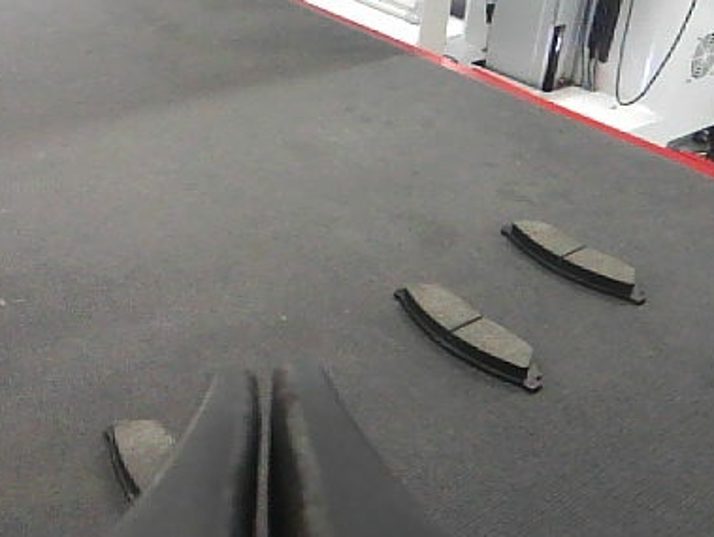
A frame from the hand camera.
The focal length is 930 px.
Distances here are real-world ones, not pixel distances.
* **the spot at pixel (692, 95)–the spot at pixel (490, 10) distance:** 41 cm.
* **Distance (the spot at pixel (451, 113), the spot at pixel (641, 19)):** 92 cm.
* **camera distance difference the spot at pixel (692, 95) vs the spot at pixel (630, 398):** 124 cm.
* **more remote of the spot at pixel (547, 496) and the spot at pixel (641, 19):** The spot at pixel (641, 19).
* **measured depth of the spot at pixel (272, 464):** 11 cm.
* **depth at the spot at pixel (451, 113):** 93 cm.
